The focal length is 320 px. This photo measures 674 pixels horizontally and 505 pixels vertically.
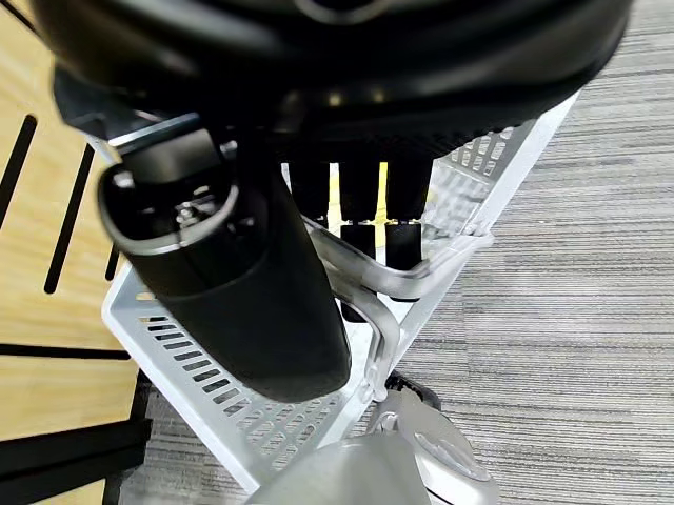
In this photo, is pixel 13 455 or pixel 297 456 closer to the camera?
pixel 297 456

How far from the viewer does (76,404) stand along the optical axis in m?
0.50

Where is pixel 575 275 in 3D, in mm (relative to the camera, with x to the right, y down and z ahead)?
(438, 23, 581)

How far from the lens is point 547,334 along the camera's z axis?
0.56 meters

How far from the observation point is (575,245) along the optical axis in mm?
595

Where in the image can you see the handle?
(416, 276)

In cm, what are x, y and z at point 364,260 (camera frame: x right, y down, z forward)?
(0.9, -0.1, 9.8)

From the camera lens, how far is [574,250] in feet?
1.95

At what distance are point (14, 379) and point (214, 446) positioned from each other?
13.97 inches

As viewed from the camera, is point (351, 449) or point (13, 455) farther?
point (13, 455)

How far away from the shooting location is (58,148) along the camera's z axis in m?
0.49

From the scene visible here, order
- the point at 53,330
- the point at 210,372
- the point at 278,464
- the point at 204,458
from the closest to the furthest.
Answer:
the point at 278,464, the point at 210,372, the point at 53,330, the point at 204,458

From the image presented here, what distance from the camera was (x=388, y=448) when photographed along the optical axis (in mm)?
190

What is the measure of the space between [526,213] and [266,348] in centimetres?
69.2

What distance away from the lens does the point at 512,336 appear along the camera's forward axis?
57.1 cm

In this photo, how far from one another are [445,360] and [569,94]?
58.3cm

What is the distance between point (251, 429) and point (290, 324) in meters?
0.27

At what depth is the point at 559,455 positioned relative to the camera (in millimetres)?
508
